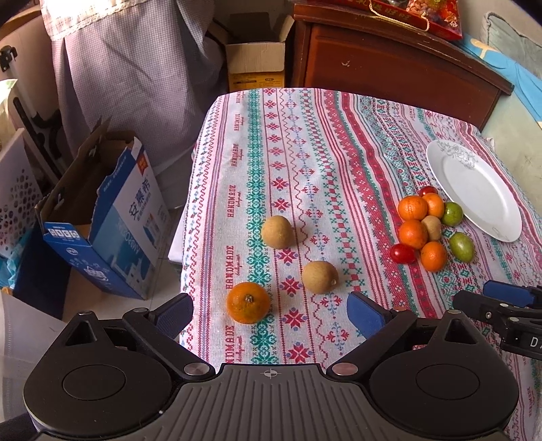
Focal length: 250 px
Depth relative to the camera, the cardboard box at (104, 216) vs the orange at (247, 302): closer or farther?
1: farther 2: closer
1: farther
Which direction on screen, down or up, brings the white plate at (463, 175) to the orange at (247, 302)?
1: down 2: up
1: down
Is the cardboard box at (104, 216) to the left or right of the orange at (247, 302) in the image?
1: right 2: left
2: left
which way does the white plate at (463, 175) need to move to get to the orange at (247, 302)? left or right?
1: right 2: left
2: left
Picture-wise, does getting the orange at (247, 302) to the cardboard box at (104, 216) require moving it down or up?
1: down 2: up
2: up
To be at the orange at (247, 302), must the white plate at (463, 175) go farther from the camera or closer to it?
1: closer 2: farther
1: closer
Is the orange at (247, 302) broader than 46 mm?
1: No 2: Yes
1: No
